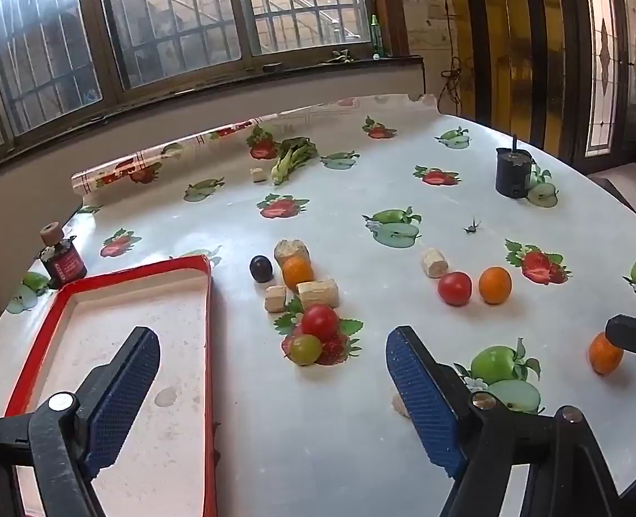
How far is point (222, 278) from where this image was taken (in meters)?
0.39

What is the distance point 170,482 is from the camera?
0.19 meters

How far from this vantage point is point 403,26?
125.6 centimetres

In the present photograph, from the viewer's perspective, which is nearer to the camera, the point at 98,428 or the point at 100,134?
the point at 98,428

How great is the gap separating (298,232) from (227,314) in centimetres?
16.0

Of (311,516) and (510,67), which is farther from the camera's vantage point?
(510,67)

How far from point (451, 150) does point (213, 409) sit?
625 millimetres

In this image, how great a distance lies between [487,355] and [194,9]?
168.0 cm

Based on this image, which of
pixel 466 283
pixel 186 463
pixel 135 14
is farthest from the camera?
pixel 135 14

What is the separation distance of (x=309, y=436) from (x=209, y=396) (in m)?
0.08

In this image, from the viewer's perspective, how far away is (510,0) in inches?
37.51

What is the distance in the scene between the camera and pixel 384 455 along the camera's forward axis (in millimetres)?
210

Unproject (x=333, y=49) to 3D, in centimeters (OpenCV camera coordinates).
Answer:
(9.8, -93.5, 133.8)

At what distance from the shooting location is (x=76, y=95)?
4.029 feet

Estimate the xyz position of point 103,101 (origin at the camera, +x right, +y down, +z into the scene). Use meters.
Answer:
(-0.963, -0.716, 1.215)

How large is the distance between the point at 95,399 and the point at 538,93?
5.685 ft

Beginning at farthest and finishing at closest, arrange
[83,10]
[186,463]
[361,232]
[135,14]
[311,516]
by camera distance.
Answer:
[135,14]
[83,10]
[361,232]
[186,463]
[311,516]

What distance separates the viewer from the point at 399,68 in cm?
137.3

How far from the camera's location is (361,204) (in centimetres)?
49.6

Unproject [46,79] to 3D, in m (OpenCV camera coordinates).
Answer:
(-1.325, -0.891, 1.125)

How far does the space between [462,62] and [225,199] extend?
1463mm

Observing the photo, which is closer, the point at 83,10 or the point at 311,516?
the point at 311,516

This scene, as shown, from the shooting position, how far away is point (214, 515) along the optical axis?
16.6 cm
